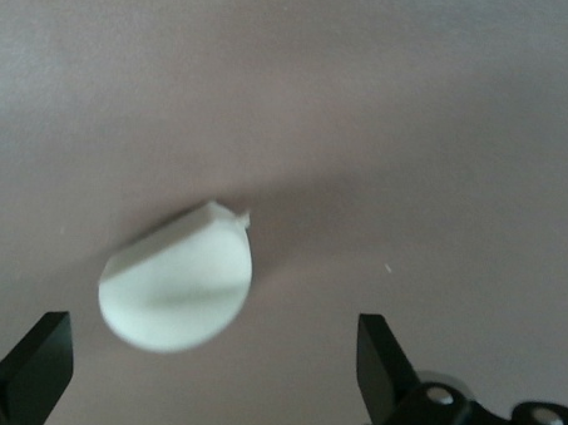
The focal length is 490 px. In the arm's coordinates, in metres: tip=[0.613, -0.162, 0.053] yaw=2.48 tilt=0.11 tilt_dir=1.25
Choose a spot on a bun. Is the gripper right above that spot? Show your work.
Bun: at (177, 283)
Going straight down, the gripper lands at: (216, 293)
Error right in the picture ≈ -0.016 m
Error up in the picture ≈ 0.005 m
Picture right, in the arm's axes = (cos(yaw), sin(yaw)) = (cos(2.48), sin(2.48)) = (-0.789, 0.614)
Picture up, in the arm's axes = (-sin(yaw), cos(yaw)) = (-0.614, -0.789)
Move = error right · picture right + error up · picture up = -0.016 · (-0.789, 0.614) + 0.005 · (-0.614, -0.789) = (0.010, -0.014) m
Goal = tip + move = (0.613, -0.162) + (0.010, -0.014) = (0.623, -0.176) m
Length of the move = √(0.010² + (-0.014)²) = 0.017 m
Lined up (within 0.02 m)? 0.017 < 0.02, so yes
